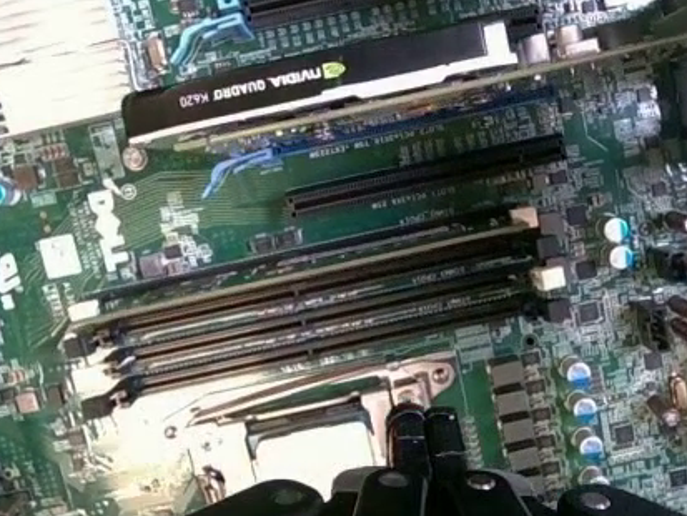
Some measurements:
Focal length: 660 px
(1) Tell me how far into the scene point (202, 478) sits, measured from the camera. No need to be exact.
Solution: Close to 23 centimeters.
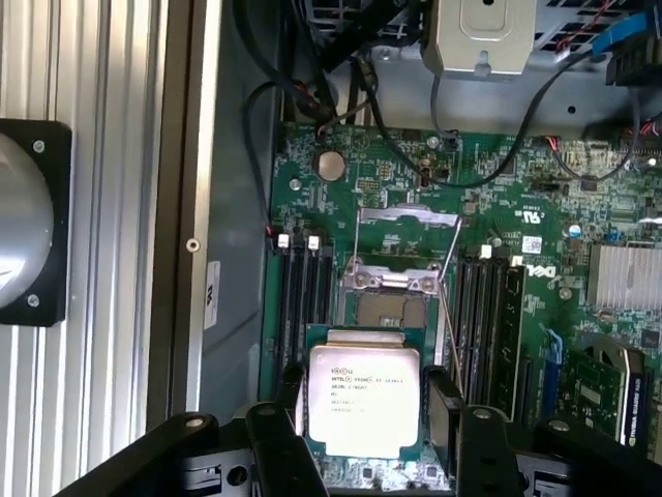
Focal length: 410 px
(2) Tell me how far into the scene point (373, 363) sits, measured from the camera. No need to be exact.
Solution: Close to 14 centimeters.
